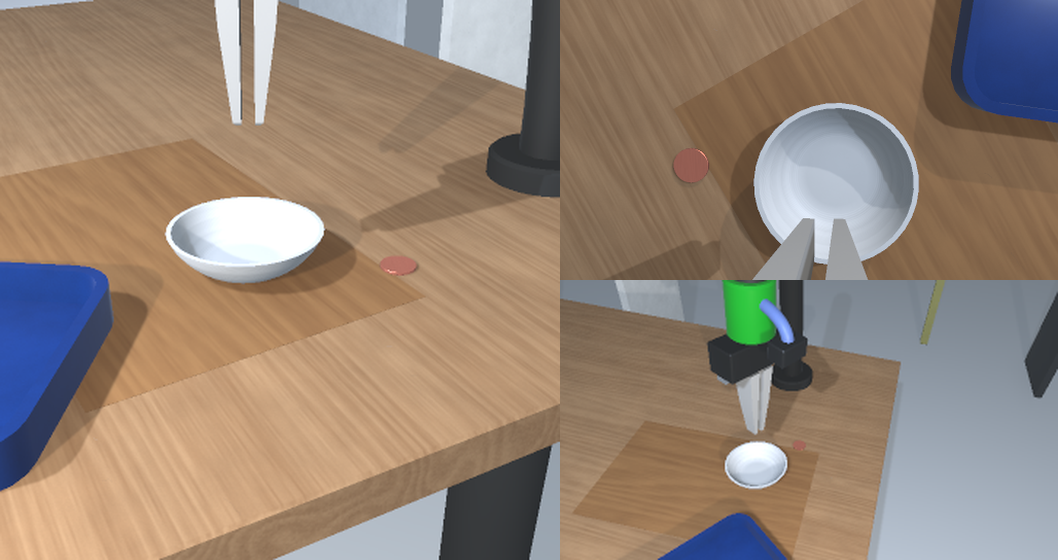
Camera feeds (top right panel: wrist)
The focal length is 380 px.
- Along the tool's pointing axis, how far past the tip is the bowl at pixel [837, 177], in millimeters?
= 89
